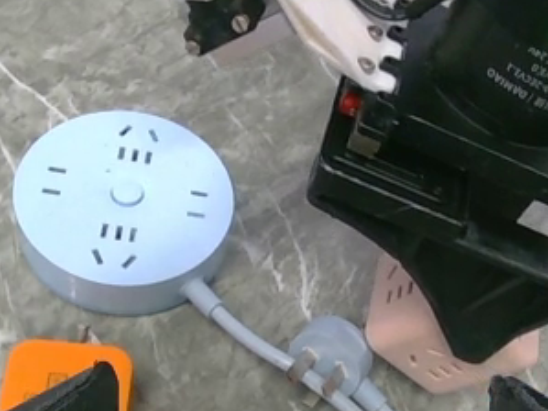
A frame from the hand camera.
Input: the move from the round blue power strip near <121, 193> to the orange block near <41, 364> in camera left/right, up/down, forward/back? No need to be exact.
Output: 19 millimetres left, 75 millimetres down, 47 millimetres back.
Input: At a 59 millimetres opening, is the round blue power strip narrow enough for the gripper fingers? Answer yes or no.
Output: No.
